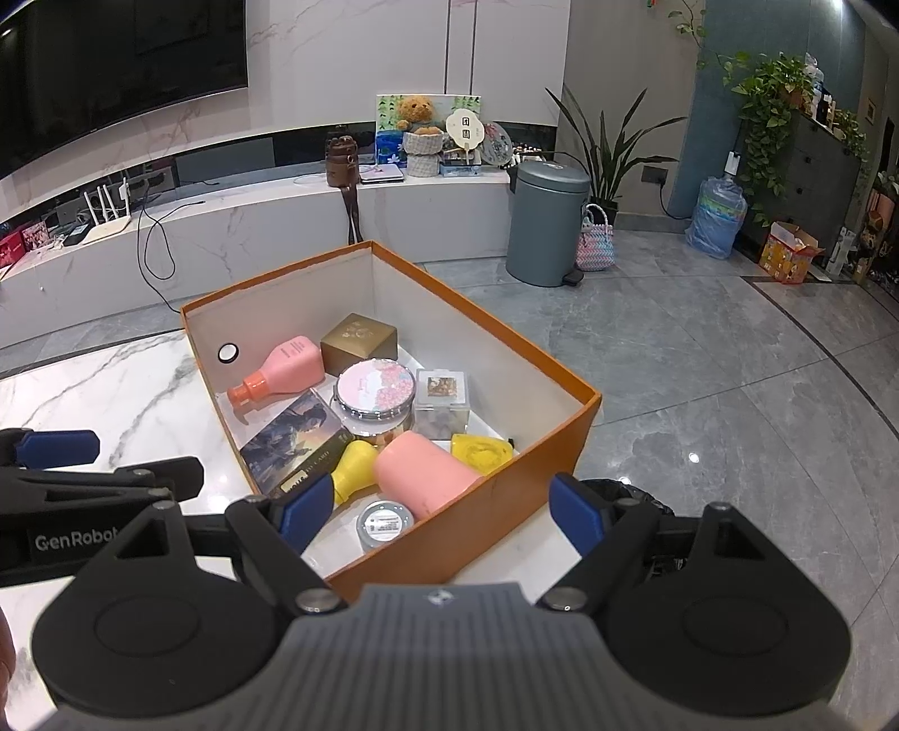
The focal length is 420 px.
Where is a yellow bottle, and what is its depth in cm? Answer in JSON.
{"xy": [355, 465], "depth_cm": 31.0}
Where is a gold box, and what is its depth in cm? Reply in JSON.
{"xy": [360, 342], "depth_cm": 40.9}
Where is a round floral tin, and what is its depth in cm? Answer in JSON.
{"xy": [375, 389], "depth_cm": 36.4}
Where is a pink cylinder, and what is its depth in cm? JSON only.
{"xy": [425, 475], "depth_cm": 28.9}
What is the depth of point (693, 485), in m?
0.833
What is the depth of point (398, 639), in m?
0.047
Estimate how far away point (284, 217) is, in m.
1.211
